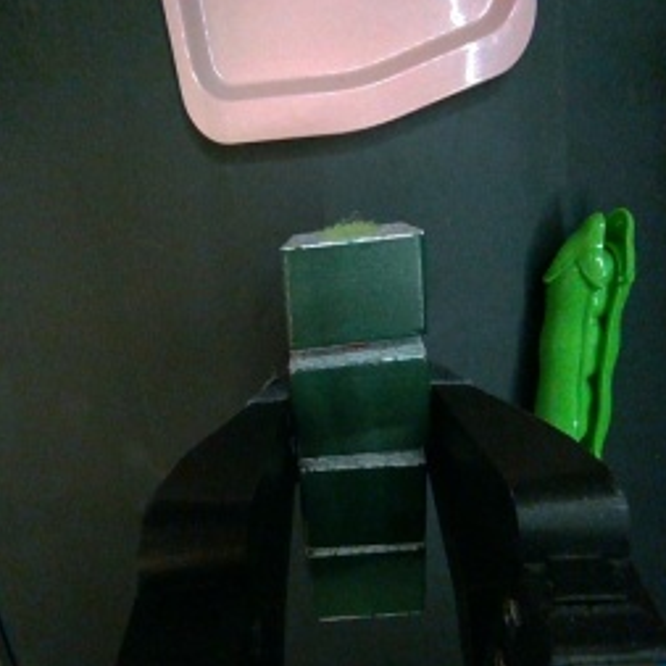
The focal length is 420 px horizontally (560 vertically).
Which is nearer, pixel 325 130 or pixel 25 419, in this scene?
pixel 325 130

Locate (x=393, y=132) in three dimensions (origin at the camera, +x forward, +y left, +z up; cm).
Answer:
(18.7, -2.7, 6.8)

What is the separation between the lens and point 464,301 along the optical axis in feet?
0.652

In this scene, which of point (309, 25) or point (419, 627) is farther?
point (419, 627)

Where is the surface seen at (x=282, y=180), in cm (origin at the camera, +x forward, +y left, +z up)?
(19.2, 2.3, 5.3)

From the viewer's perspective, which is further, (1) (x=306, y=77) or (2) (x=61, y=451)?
(2) (x=61, y=451)

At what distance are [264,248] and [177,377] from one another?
6.6 cm

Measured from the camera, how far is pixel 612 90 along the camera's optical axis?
18.3 centimetres

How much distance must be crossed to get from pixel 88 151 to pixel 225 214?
66mm

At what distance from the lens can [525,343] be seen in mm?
202

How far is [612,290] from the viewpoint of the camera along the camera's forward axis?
173 millimetres

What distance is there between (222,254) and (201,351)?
38 mm

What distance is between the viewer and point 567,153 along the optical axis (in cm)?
18.7

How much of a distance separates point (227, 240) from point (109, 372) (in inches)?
3.11

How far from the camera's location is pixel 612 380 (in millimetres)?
202

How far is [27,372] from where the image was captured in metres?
0.206

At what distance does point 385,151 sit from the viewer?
0.617 ft

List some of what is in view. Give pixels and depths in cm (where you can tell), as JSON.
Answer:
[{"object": "bright green pod", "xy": [585, 325], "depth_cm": 17.6}, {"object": "sushi roll", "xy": [354, 325]}, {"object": "pink plate", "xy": [340, 61], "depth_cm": 17.6}]
